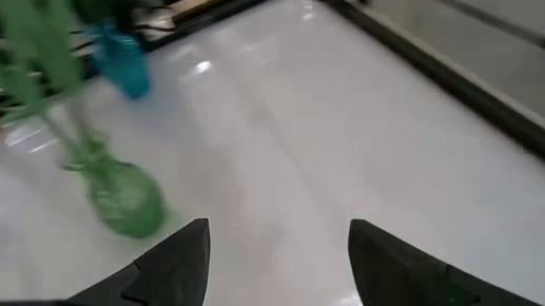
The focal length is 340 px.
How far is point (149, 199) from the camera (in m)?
0.388
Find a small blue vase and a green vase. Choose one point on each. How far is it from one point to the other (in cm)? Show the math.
Small blue vase: at (119, 54), depth ≈ 54.8 cm
Green vase: at (123, 190), depth ≈ 36.5 cm
Gap in the image plane ≈ 22.5 cm
Depth gap = 54.8 - 36.5 = 18.3 cm
Distance = √(gap in the image plane² + depth gap²) = √(22.5² + 18.3²) = 29.0 cm
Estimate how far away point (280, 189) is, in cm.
41.1
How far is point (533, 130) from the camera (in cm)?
36.2
